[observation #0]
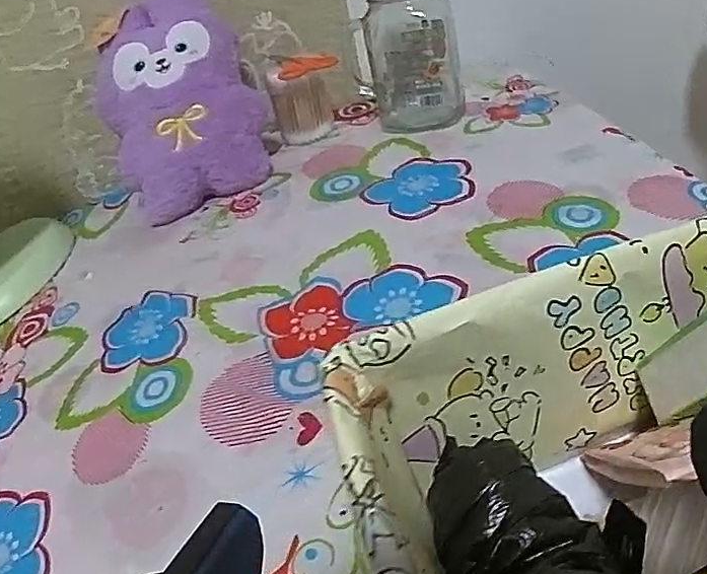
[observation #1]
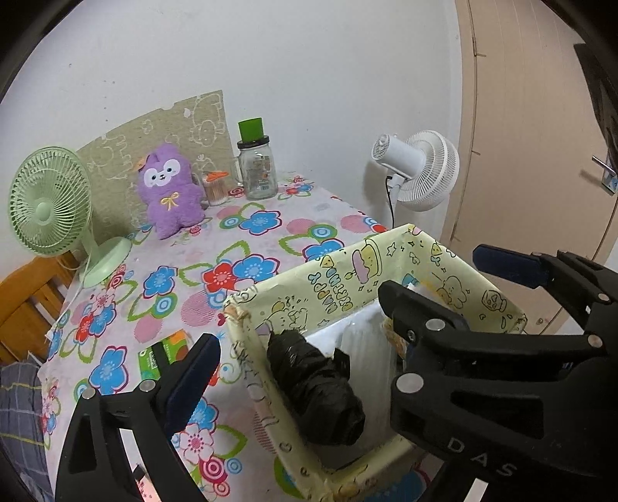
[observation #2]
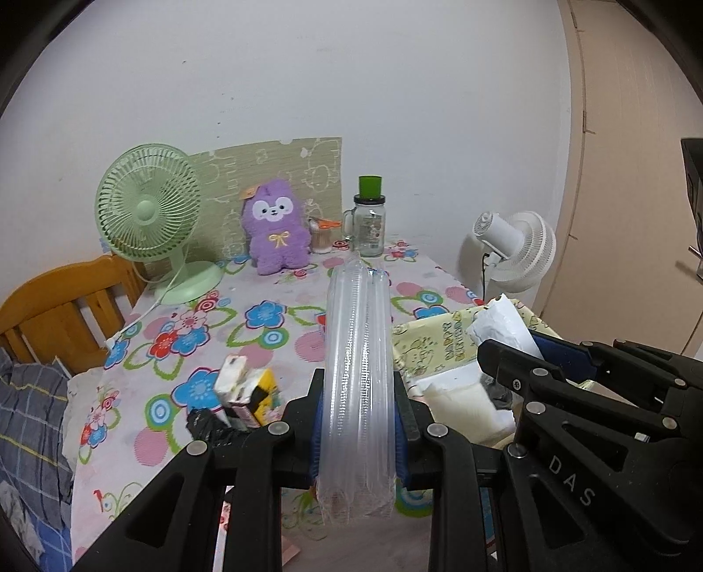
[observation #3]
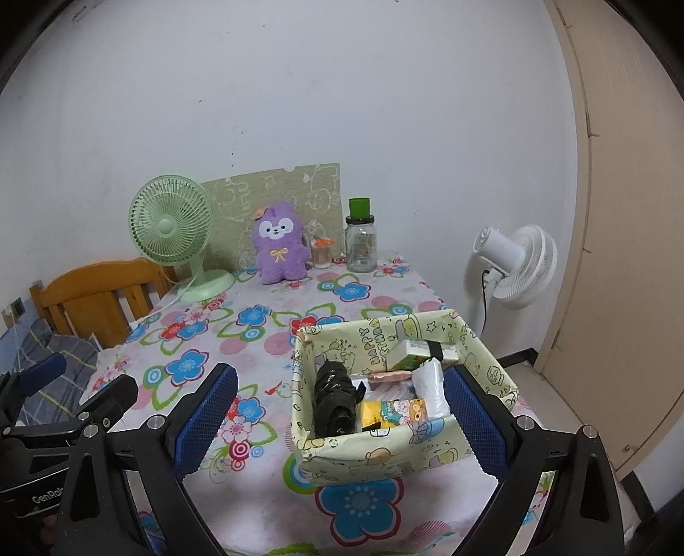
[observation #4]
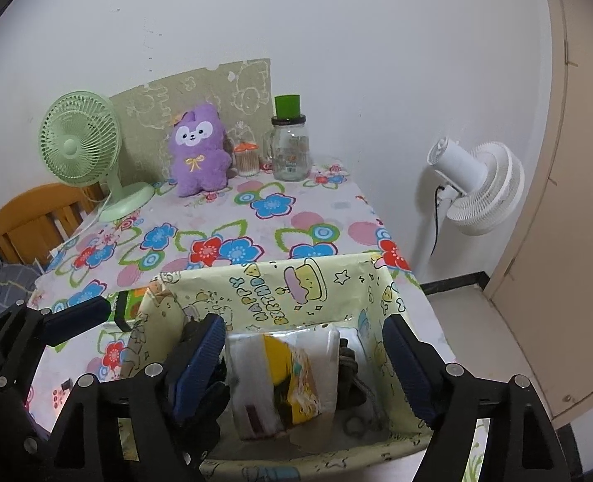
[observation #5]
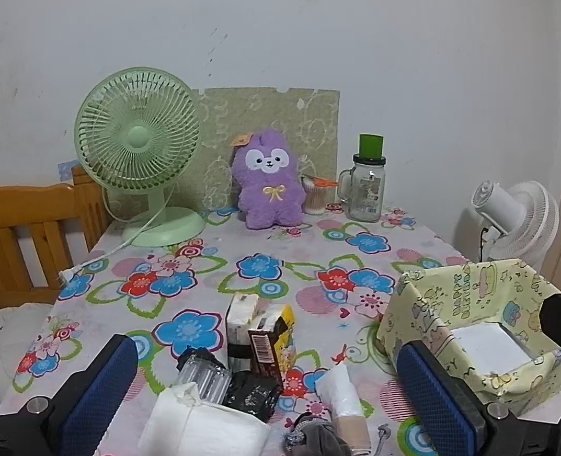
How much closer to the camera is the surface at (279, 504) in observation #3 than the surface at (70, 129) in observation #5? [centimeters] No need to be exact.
42 cm
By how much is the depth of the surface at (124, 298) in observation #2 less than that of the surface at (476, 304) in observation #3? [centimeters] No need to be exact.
40 cm
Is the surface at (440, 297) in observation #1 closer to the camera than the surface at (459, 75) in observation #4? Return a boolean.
True
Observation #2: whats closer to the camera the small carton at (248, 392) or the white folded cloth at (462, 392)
The small carton
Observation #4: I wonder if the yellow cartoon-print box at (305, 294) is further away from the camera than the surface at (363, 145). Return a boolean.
False
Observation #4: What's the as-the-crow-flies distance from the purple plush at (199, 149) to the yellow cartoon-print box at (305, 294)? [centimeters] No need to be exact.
Roughly 44 cm
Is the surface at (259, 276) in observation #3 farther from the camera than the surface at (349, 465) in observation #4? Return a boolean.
True
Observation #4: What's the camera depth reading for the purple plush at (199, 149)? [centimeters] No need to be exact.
Roughly 51 cm
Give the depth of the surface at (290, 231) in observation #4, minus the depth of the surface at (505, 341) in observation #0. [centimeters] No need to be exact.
22 cm
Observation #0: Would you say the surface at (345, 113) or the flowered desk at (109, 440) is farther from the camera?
The surface at (345, 113)
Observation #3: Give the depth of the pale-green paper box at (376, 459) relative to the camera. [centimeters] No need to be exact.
Roughly 17 cm
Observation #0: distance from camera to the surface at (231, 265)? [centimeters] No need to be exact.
Roughly 44 cm
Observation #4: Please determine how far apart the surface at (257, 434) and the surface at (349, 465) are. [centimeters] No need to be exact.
Roughly 7 cm
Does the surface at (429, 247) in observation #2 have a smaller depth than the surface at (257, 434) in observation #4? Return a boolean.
False
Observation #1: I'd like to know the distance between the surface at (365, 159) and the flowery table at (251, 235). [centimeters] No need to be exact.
Roughly 57 cm
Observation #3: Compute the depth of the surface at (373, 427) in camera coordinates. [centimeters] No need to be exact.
Roughly 21 cm
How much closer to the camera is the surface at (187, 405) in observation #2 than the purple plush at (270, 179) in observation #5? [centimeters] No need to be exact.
36 cm
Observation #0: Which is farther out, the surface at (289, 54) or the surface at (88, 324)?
The surface at (289, 54)
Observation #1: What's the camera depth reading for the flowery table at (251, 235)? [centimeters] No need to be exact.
Roughly 41 cm
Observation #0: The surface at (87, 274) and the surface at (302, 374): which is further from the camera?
The surface at (87, 274)
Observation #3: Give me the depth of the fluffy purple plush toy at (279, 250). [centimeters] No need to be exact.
Roughly 64 cm
